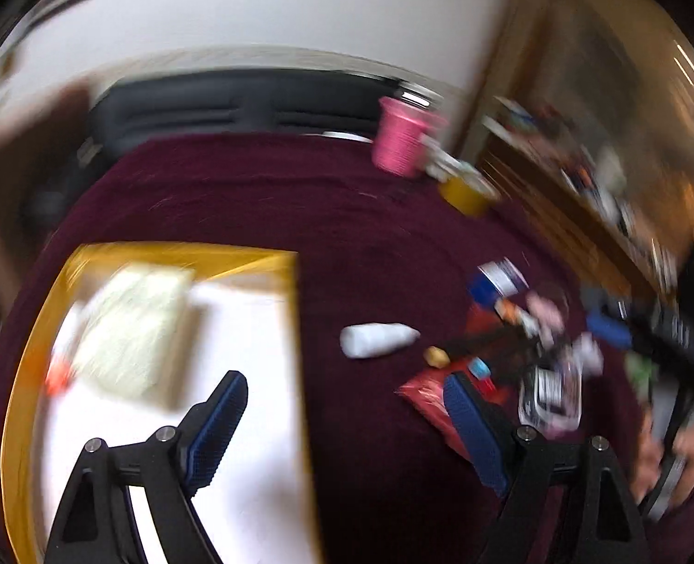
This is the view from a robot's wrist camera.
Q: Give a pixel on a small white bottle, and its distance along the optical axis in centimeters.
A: (375, 339), 22.6 cm
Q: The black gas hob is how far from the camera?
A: not in frame
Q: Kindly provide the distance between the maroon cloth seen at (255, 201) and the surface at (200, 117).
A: 112.7 cm
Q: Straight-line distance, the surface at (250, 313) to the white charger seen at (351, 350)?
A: not in frame
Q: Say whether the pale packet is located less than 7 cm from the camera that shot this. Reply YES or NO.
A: NO
